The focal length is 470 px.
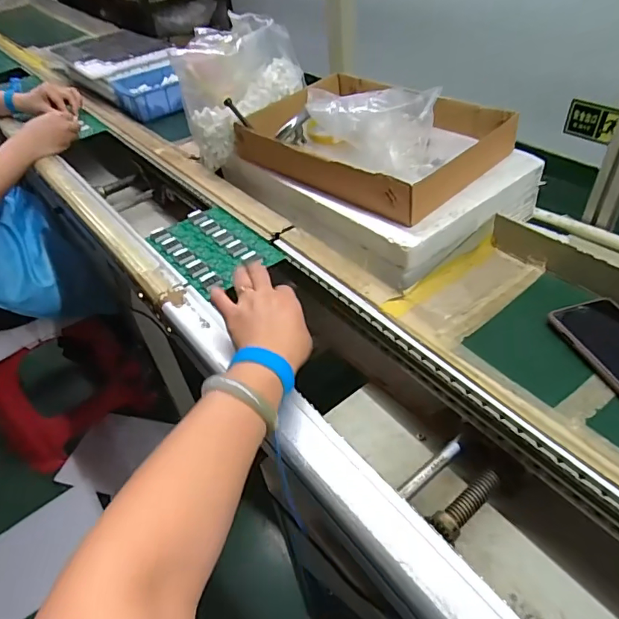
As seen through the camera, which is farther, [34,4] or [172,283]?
[34,4]

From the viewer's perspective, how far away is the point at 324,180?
656 millimetres

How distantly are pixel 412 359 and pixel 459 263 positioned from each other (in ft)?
0.528

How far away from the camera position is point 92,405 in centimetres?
139.9

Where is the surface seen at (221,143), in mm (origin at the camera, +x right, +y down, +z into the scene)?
(-144, -271, 772)

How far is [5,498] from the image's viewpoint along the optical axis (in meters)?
1.460

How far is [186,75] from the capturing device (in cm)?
76.4

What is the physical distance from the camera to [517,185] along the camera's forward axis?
658 mm

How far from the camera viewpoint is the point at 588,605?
0.410m

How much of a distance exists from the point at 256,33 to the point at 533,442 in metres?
0.700

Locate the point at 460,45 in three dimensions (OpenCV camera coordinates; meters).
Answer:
(0.271, -0.473, 0.850)

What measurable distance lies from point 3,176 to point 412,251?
784mm

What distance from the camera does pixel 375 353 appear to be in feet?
1.979

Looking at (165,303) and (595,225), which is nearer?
(165,303)

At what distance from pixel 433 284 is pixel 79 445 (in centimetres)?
122.5

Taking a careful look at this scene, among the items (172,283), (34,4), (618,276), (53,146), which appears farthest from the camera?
(34,4)

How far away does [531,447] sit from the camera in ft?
1.387

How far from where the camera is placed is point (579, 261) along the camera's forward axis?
1.765 feet

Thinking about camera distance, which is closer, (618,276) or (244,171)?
(618,276)

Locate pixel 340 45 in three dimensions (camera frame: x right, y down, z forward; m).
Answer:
(0.060, -0.511, 0.918)

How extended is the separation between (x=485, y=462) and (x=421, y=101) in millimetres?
459

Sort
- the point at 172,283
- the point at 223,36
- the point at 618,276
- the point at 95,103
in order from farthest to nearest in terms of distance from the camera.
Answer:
the point at 95,103 > the point at 223,36 > the point at 172,283 > the point at 618,276

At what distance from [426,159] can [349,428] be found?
0.398m
